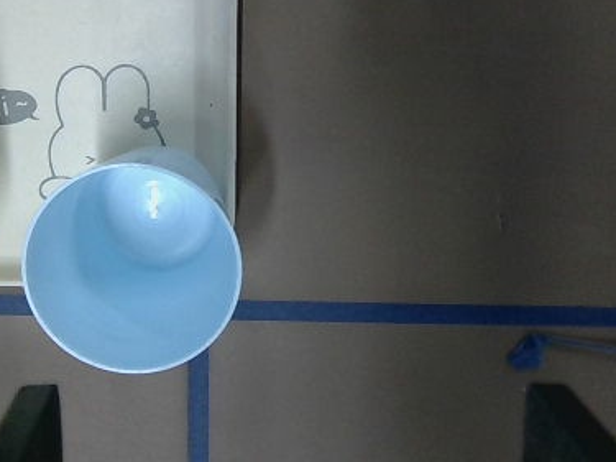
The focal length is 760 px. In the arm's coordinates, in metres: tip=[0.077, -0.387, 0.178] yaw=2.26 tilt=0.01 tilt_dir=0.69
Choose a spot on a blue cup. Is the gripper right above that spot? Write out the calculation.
Blue cup: pixel (132, 250)
Spot straight below the gripper: (270, 198)
Offset right in the image ≈ -0.063 m
Offset up in the image ≈ -0.022 m
Image right, in the arm's axes = (cos(yaw), sin(yaw)) = (cos(2.26), sin(2.26)) = (-0.636, 0.772)
Image up, in the arm's axes = (-sin(yaw), cos(yaw)) = (-0.772, -0.636)
Move = offset right × image right + offset up × image up = -0.063 × (-0.636, 0.772) + (-0.022) × (-0.772, -0.636) = (0.057, -0.035) m
New position = tip + move = (0.077, -0.387) + (0.057, -0.035) = (0.134, -0.422) m
Length of the move = √(0.057² + (-0.035)²) = 0.067 m
Lined up (within 0.02 m)? 0.067 ≥ 0.02, so no
